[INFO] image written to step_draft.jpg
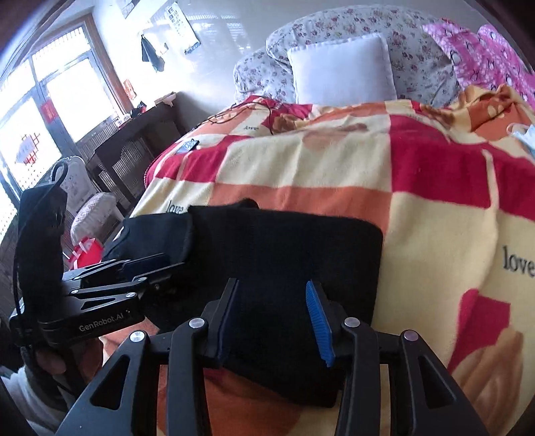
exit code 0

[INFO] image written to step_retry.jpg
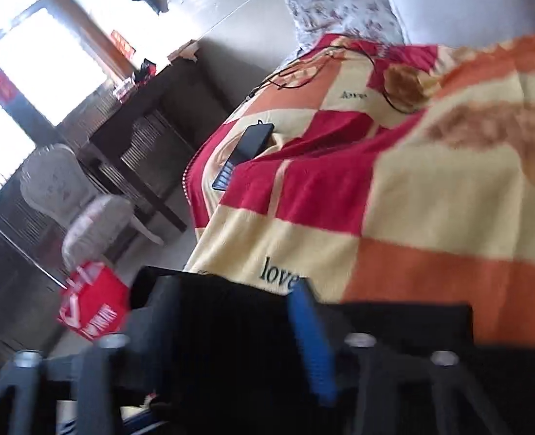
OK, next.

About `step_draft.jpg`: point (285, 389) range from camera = 10.5cm
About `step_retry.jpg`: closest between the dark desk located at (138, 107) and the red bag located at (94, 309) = the red bag
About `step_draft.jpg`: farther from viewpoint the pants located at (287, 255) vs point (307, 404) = the pants located at (287, 255)
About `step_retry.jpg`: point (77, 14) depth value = 168.8cm
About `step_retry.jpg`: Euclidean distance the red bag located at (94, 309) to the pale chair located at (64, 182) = 98.9cm
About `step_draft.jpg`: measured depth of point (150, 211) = 36.4cm
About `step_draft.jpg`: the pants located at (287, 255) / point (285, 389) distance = 9.8cm
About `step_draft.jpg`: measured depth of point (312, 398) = 9.7cm
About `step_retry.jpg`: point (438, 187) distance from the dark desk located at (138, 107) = 160.1cm
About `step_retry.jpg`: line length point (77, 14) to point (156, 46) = 89.4cm
